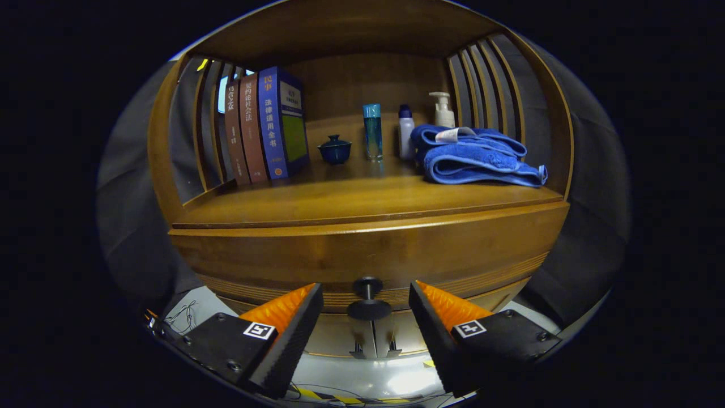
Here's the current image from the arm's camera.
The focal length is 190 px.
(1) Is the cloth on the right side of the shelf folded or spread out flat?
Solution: Folded
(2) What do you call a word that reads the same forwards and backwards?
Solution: A palindrome
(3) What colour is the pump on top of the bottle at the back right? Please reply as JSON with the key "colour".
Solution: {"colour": "white"}
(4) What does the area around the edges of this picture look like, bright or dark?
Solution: Very dark, almost black
(5) distance from the closed drawer near (368,258) to the spot near (351,198)?
Solution: 6.8 cm
(6) Identify the one closer to the camera: the closed drawer near (368,258) or the spot near (351,198).
Solution: The closed drawer
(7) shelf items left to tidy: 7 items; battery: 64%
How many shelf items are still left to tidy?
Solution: There are 7 items left to tidy.
